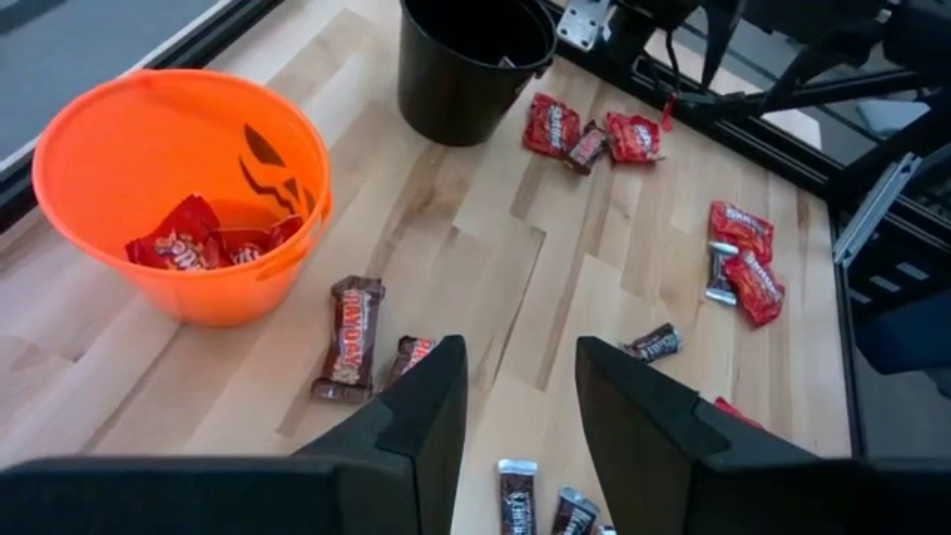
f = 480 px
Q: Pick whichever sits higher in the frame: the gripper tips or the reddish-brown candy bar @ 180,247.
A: the reddish-brown candy bar @ 180,247
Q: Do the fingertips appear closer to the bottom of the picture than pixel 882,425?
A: no
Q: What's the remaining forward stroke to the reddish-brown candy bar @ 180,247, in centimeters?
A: ~22.9 cm
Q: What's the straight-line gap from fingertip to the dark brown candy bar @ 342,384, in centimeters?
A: ~25.8 cm
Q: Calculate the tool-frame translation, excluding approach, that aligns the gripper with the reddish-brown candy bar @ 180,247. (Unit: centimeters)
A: 22.4 cm to the left, then 4.4 cm down
